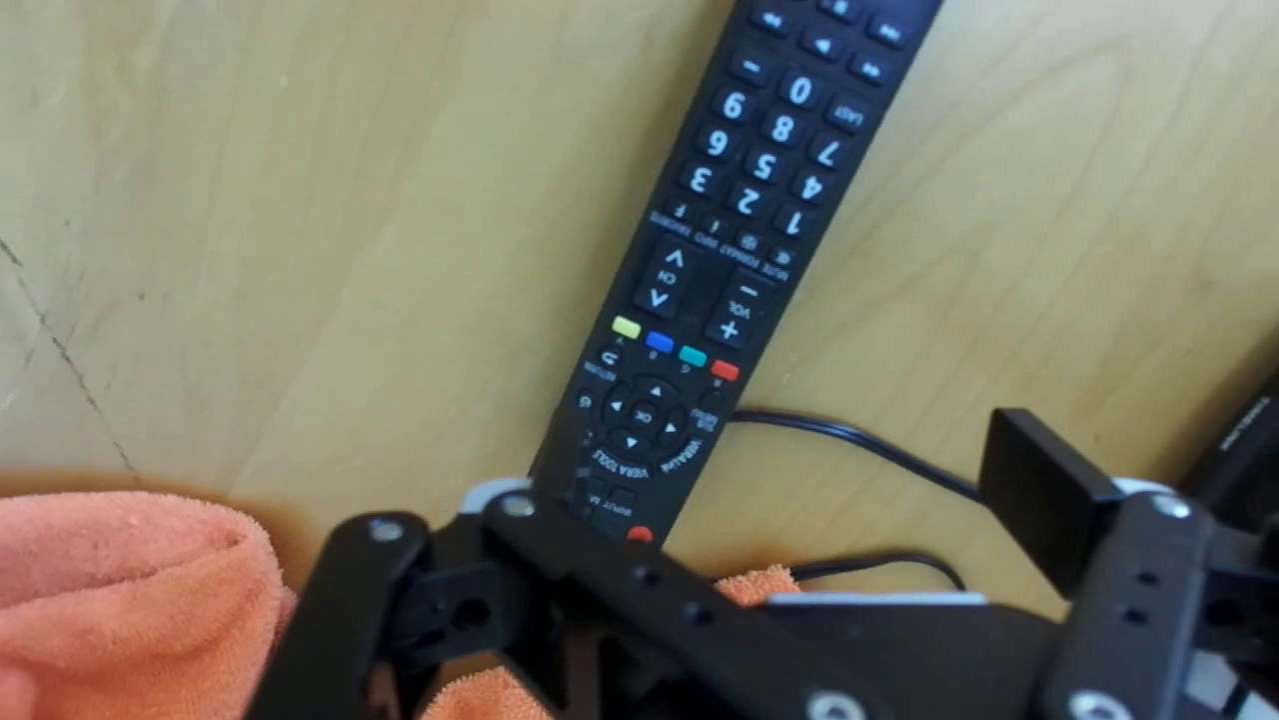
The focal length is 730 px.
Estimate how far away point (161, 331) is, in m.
0.246
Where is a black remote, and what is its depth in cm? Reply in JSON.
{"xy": [814, 56], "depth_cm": 19.3}
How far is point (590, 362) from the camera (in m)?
0.220
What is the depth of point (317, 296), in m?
0.242
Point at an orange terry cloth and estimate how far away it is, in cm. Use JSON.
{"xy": [144, 593], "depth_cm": 25.1}
